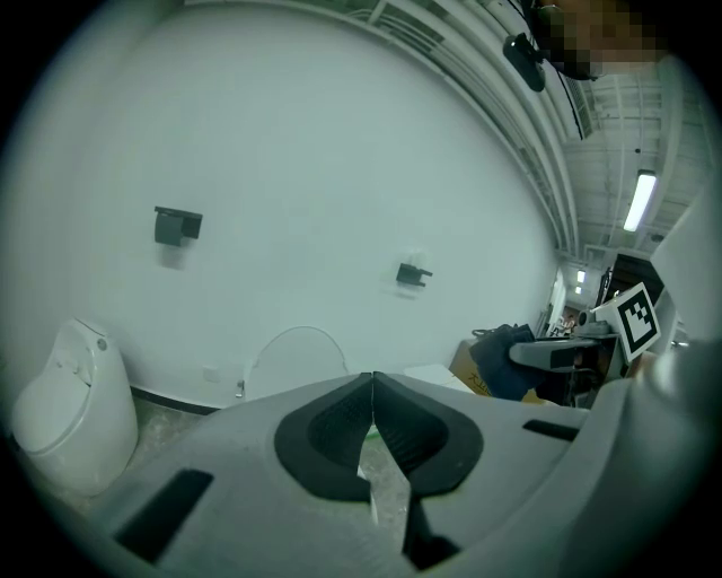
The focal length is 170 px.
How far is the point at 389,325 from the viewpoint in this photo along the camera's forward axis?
1.003 metres

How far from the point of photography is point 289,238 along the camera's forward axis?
26.57 inches

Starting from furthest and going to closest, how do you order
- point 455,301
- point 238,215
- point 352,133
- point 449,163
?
point 455,301 > point 449,163 > point 352,133 > point 238,215

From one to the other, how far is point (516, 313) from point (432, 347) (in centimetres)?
166.9

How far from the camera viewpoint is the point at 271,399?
0.225 ft

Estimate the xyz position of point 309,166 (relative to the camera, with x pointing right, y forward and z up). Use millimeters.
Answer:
(-253, 628, 536)

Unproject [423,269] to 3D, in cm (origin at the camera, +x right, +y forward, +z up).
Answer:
(32.5, 96.4, 11.7)

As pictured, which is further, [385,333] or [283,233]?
[385,333]

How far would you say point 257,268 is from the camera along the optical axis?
64.7cm

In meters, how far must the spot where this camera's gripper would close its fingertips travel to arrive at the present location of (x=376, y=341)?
0.917

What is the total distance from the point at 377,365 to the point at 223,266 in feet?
3.259

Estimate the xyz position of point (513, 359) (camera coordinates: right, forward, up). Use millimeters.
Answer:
(169, 154, -82)

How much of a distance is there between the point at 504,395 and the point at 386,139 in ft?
3.528

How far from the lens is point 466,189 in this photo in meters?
1.006

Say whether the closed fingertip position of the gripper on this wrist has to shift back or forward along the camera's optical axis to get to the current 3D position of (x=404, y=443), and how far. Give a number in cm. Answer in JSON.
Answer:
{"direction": "back", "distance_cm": 4.3}

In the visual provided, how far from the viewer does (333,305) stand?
0.828m

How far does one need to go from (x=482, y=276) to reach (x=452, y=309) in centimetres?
42.6

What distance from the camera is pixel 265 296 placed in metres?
0.685

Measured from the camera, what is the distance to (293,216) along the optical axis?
0.660 meters

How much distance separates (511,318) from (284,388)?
8.470 ft

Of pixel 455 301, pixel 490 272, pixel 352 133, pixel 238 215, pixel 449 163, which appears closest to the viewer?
pixel 238 215

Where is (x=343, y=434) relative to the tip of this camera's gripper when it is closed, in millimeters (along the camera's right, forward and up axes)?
(-20, -42, -17)

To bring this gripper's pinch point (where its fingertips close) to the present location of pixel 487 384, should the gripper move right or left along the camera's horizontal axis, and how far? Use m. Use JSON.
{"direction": "right", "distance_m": 0.136}

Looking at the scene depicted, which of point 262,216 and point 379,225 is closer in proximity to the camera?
point 262,216

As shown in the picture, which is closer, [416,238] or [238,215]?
[238,215]

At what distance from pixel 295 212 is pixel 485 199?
1.384 metres

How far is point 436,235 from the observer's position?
38.84 inches
